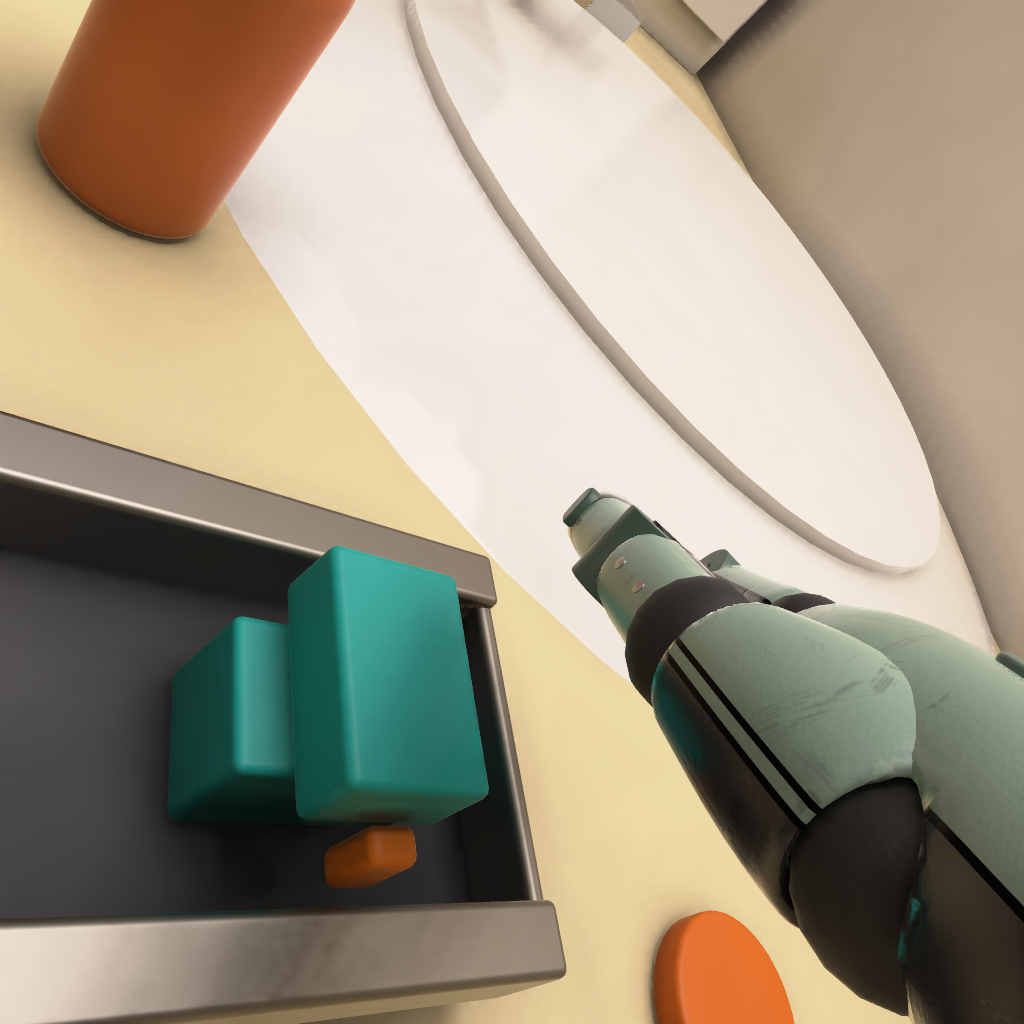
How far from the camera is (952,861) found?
0.207 ft

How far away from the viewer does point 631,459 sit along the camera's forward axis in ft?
1.146

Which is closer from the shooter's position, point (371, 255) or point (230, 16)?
point (230, 16)

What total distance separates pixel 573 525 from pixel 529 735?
0.121 m

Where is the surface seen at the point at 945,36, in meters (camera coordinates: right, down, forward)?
(0.406, -0.445, 0.810)

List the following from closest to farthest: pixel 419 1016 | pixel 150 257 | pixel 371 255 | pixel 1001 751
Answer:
pixel 1001 751 → pixel 419 1016 → pixel 150 257 → pixel 371 255

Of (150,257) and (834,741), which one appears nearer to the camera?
(834,741)

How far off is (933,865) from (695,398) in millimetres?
339

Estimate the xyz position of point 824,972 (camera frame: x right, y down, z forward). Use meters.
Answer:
(0.105, 0.155, 0.291)

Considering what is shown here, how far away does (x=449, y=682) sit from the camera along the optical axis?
161 millimetres

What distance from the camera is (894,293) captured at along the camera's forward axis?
2.559 ft

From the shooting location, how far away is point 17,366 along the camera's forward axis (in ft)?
0.664

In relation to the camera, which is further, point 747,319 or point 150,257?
point 747,319

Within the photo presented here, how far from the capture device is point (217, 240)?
275mm

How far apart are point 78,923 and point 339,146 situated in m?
0.290

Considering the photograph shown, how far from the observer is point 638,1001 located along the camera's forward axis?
0.229 meters

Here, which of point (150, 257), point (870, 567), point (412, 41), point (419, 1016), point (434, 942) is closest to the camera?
point (434, 942)

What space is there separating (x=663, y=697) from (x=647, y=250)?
395 mm

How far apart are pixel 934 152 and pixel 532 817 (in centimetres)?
78.3

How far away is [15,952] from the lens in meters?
0.115

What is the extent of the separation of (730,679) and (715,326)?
40.5 centimetres

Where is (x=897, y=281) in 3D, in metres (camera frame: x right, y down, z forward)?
(0.348, -0.208, 0.781)

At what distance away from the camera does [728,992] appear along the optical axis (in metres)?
0.239
